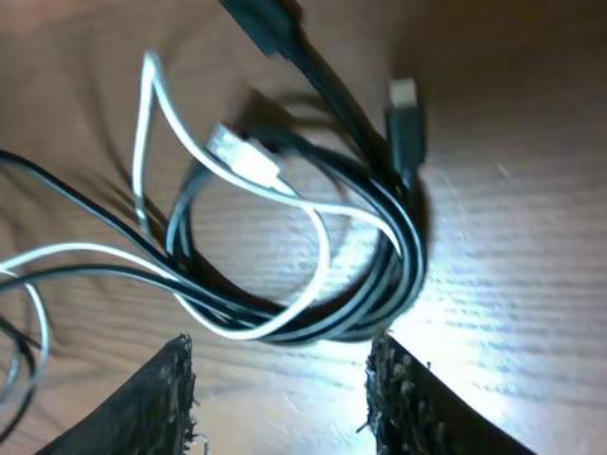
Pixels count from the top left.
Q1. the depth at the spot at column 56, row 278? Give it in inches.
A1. 8.6

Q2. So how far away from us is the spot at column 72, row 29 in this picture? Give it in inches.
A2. 6.5

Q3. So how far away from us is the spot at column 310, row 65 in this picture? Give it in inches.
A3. 5.5

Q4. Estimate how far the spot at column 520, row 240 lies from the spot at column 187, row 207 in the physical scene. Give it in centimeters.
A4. 12.7

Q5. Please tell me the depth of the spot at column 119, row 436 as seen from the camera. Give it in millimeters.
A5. 62

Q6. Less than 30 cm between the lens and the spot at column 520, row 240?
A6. yes

